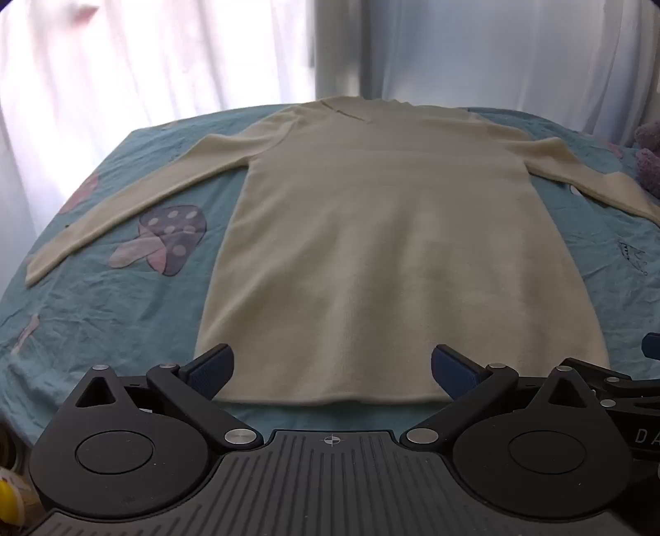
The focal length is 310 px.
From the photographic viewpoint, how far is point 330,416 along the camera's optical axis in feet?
0.65

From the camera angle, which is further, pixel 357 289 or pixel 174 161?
pixel 174 161

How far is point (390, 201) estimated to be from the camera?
33.4 cm

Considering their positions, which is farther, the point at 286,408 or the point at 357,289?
the point at 357,289

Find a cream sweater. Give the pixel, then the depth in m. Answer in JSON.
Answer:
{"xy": [371, 231], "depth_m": 0.302}

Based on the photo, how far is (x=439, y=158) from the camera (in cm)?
38.9

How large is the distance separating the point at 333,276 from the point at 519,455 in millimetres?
228

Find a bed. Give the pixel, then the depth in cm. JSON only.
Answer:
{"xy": [103, 297], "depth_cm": 28.6}

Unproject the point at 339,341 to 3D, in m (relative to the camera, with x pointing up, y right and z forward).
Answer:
(-0.052, 0.006, 0.228)

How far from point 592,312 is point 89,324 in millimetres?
527

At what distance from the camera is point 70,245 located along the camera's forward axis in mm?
346

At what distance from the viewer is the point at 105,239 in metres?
0.36

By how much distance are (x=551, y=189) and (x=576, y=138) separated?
0.869 feet

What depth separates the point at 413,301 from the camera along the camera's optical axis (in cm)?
24.7

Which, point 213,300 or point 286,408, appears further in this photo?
point 213,300

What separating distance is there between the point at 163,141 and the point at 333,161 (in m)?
0.40

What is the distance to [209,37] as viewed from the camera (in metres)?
0.47

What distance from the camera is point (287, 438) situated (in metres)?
0.06

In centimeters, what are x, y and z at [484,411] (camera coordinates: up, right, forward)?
(-3.7, 4.0, 6.8)
